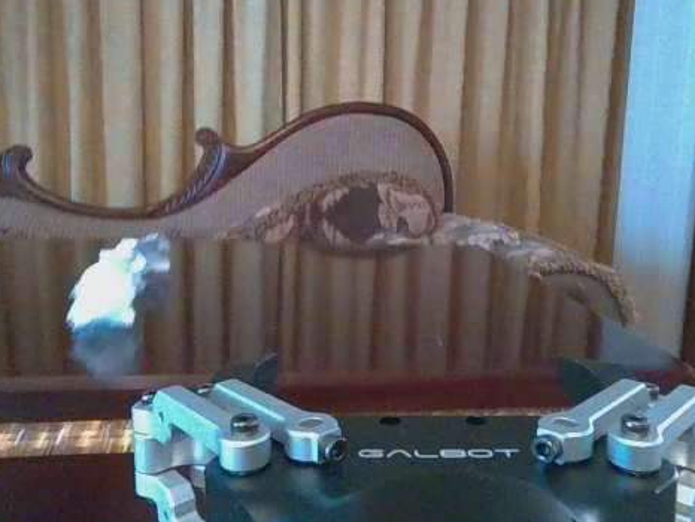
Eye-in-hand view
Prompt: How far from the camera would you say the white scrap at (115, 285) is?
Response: Approximately 43 centimeters.

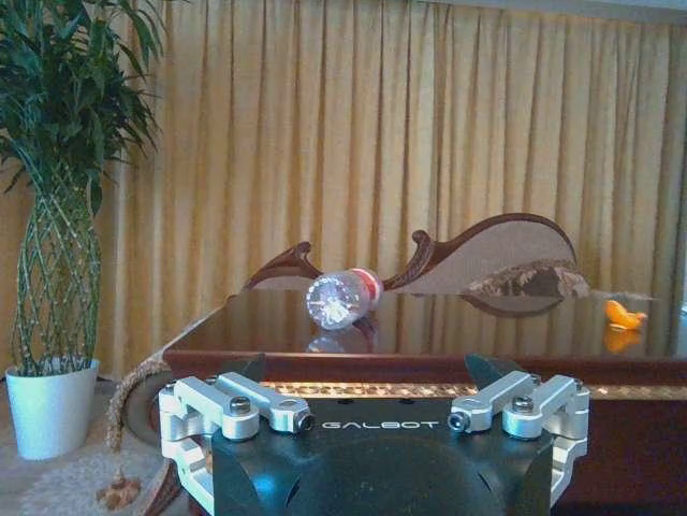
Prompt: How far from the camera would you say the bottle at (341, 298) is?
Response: Approximately 47 centimeters.

